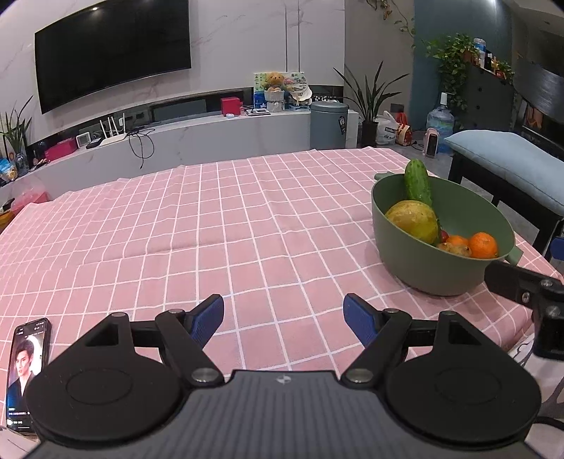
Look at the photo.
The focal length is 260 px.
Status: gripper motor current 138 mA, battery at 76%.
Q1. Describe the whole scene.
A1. A large surface with a pink and white checked pattern fills most of the view, with a green tub of fruit and vegetables at the right and a phone-like device showing a person at the lower left. Black gripper parts are in the foreground. Behind are a wall-mounted TV, a long ledge with various items, some plants and a bench with a blue-grey cushion.

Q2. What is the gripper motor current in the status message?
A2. 138 mA

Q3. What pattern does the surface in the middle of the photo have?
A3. A pink and white grid or check

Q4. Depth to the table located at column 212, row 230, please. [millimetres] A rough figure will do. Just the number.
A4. 377

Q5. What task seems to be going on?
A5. Unclear; the gripper isn't holding anything

